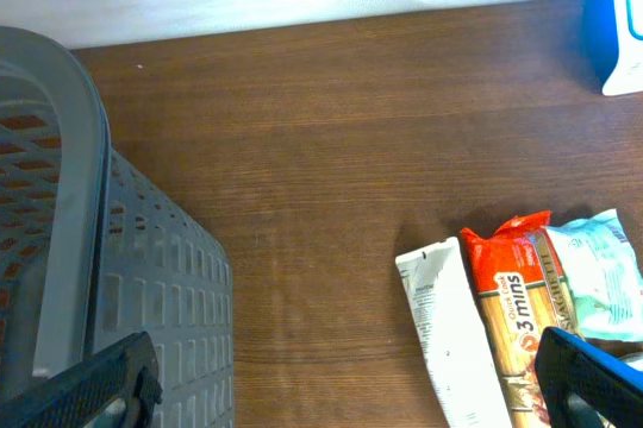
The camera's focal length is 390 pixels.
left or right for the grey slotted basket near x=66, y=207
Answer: Left
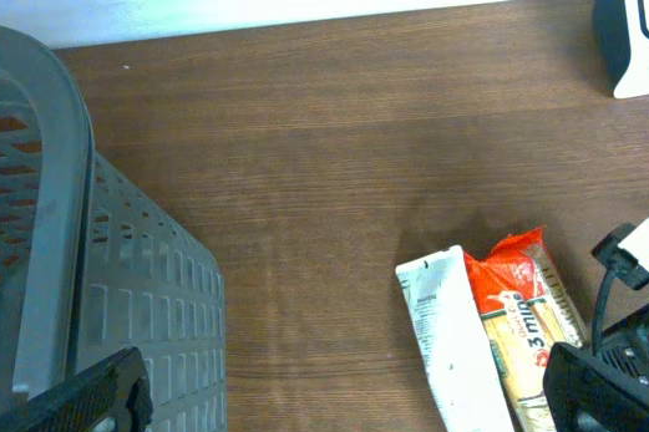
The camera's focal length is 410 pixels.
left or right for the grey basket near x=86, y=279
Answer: Left
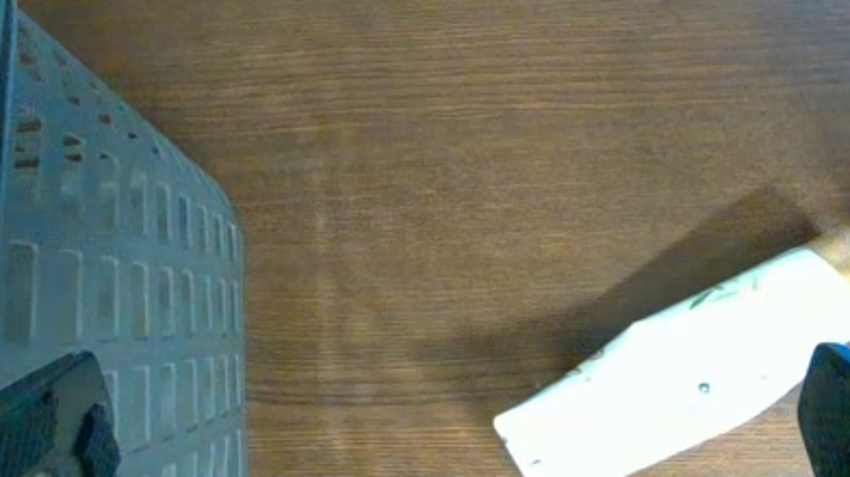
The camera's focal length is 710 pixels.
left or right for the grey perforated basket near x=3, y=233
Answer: Left
